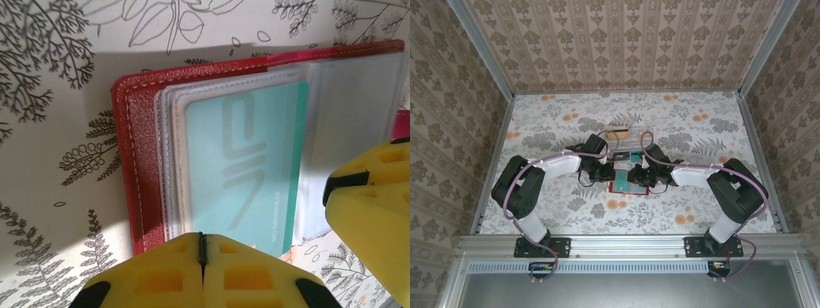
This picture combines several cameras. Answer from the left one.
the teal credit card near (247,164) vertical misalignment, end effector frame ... up by 1.6 cm
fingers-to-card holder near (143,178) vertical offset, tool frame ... up by 2.0 cm
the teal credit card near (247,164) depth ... 11.1 cm
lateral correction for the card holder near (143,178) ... left
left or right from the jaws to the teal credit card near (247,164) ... right
